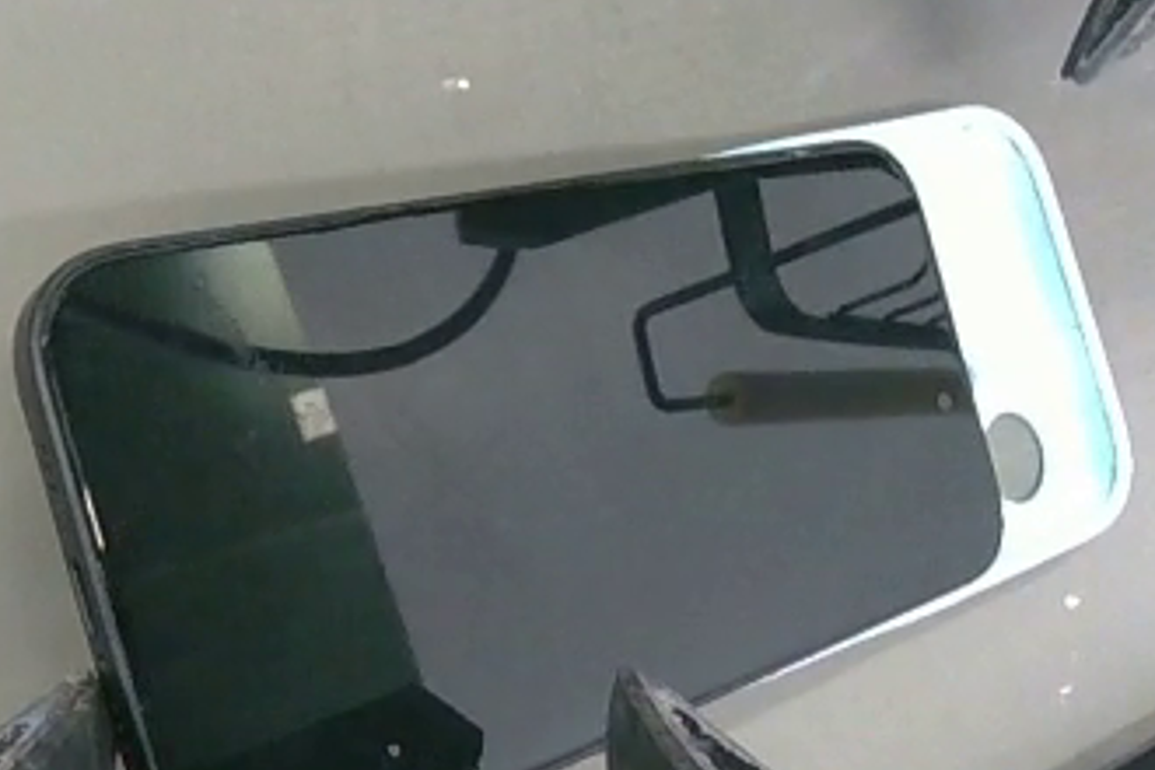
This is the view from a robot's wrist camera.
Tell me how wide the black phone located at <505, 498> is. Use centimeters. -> About 7.8 centimeters.
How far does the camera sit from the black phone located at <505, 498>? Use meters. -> About 0.189 meters.
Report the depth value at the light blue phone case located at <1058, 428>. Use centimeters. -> About 24.4 centimeters.
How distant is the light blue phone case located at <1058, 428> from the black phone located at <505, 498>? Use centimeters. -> About 11.8 centimeters.
